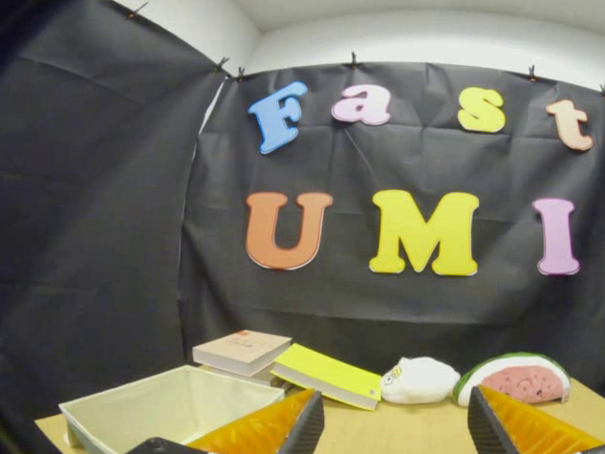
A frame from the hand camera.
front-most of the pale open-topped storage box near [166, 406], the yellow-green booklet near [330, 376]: the pale open-topped storage box
